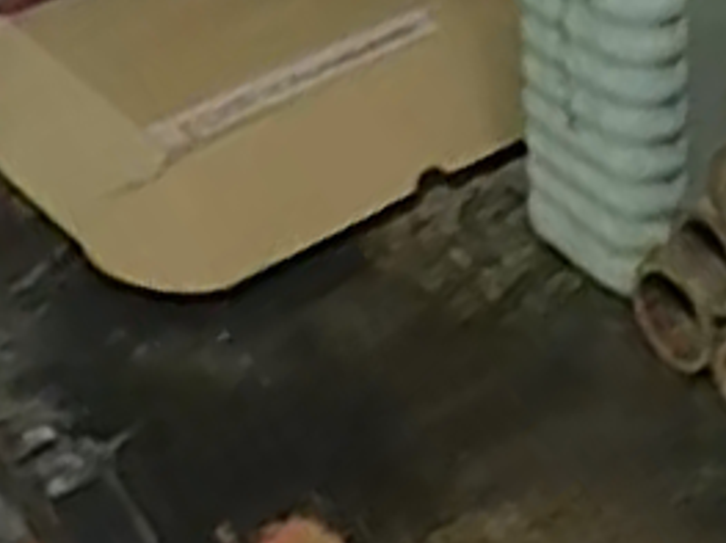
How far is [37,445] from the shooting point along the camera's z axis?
2.761ft

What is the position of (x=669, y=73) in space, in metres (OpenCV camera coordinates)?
(0.136, -0.088, 0.790)

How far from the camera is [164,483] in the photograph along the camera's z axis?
0.808 m

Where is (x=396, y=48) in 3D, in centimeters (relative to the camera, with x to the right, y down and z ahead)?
(1.7, -11.7, 93.8)

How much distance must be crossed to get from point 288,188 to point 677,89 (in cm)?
21.6

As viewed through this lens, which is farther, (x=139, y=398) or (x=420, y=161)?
(x=420, y=161)

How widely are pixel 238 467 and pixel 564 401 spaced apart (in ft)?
0.490

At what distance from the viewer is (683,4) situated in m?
0.771

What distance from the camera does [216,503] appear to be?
31.36 inches

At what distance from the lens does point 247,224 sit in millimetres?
901

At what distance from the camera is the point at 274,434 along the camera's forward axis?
826 mm

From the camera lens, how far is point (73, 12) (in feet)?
3.308

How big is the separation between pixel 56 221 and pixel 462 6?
9.73 inches

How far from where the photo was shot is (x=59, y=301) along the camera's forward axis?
3.028 feet

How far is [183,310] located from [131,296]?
0.103 feet

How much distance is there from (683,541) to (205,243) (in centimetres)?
28.5

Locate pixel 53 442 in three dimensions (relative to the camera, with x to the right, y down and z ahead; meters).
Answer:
(-0.140, 0.077, 0.841)

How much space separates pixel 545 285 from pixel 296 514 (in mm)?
189

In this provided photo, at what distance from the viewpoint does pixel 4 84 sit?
1014 millimetres

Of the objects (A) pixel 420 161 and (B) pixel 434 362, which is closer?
(B) pixel 434 362
